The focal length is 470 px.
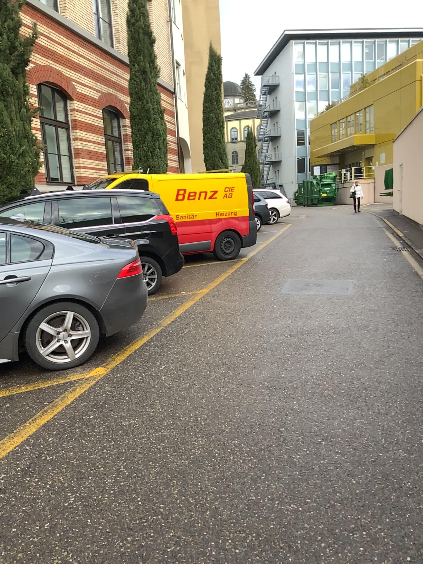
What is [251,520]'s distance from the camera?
2.22 m

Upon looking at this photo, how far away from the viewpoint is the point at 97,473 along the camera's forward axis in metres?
2.62

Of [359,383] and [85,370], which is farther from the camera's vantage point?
[85,370]

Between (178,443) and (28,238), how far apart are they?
2769 mm

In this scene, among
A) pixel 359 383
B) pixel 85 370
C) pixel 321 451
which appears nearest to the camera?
pixel 321 451

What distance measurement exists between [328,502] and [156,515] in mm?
846

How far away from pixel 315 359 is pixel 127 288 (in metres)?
1.86

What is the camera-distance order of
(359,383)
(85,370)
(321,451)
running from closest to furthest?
(321,451) < (359,383) < (85,370)

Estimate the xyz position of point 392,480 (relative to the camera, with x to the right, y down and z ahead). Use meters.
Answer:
(0.95, 1.07, 2.45)

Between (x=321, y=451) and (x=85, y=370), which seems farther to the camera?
(x=85, y=370)

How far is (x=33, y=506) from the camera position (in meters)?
2.36

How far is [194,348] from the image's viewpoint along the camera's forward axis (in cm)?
457

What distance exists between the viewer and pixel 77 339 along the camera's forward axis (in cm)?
423

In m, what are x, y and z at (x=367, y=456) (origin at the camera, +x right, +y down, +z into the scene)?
(0.90, 1.03, 2.67)

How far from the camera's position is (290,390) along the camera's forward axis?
359cm

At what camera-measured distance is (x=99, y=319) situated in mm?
4395

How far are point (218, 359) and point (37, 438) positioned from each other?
5.78ft

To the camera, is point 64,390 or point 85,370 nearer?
point 64,390

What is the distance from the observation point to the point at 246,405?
3363 millimetres

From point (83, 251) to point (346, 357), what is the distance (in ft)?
8.92

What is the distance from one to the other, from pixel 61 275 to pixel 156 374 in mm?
1210

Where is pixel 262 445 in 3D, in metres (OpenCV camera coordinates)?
(0.31, 1.02, 2.83)

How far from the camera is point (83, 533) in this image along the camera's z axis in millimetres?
2180
